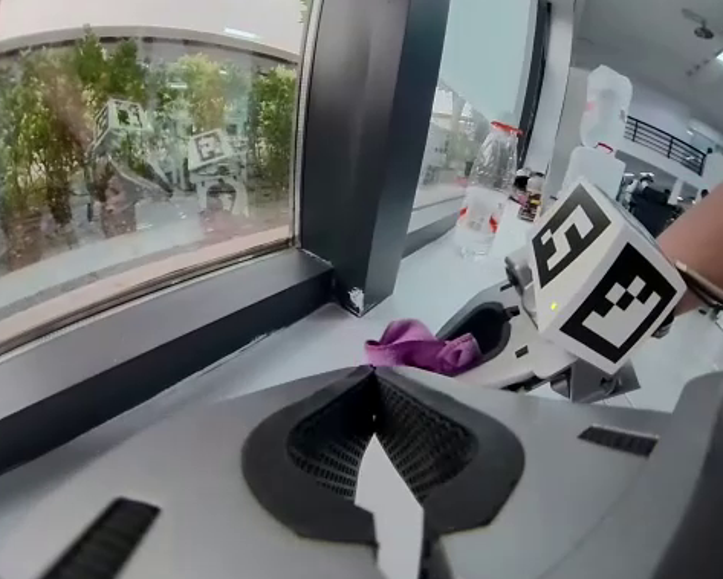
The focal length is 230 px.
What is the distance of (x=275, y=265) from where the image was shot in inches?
9.79

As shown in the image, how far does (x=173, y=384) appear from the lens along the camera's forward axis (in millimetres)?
159

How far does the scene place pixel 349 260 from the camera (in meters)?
0.242

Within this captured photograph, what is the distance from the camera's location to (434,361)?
0.568ft

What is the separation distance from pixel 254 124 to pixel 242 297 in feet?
0.577

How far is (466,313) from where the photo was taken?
0.201 metres

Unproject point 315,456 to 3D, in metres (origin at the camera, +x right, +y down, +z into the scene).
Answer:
(-0.016, 0.057, 0.071)

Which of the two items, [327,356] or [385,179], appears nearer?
[385,179]

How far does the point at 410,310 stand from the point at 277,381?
0.177m

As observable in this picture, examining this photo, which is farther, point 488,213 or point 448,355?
point 488,213

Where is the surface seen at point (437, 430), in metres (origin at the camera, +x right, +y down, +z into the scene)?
(0.025, 0.048, 0.072)

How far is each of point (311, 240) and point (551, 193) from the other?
8.430ft

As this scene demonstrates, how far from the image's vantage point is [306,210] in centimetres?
25.6

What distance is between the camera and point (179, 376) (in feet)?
0.531

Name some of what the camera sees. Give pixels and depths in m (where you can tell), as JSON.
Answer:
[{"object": "bottom rail", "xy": [110, 364]}, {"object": "cloth", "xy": [416, 347], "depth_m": 0.173}]

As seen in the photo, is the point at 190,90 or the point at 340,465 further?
the point at 190,90

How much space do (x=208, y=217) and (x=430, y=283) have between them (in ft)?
1.022

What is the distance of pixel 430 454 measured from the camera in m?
0.076
